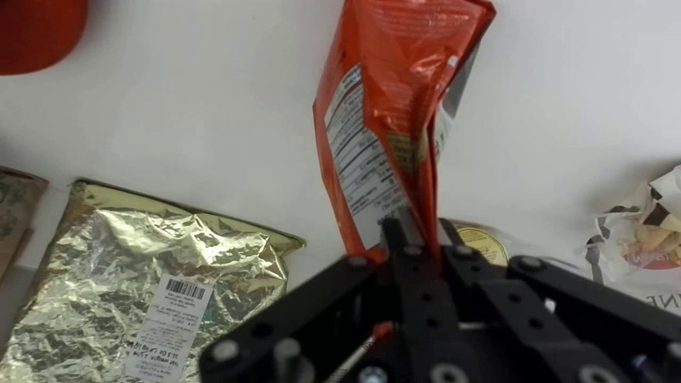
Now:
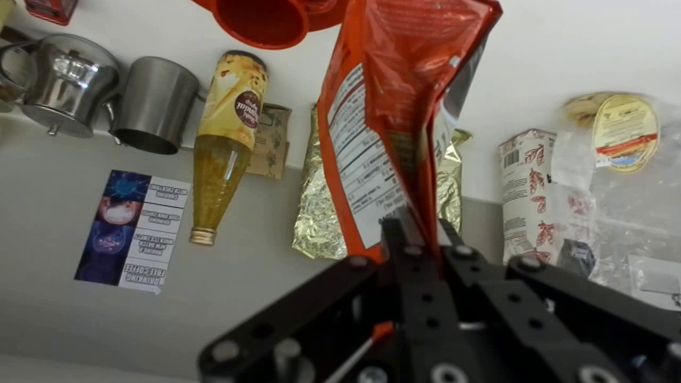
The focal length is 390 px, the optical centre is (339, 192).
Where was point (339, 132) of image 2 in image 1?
moved
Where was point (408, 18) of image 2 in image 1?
moved
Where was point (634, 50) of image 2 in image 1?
[487, 181]
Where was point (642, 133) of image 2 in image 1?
hidden
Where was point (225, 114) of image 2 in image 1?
out of view
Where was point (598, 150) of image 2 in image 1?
hidden
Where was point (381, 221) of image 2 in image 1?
moved
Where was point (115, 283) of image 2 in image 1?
out of view
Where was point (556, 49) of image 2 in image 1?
hidden
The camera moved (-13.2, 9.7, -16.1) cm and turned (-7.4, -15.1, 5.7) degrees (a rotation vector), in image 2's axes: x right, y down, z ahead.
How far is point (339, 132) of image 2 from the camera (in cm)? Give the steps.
Match in image 1: it moved, so can't triangulate
Depth by eye ≈ 17.3 cm
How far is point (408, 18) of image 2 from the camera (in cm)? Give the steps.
Match in image 1: it moved, so can't triangulate
Depth by eye ≈ 14.9 cm
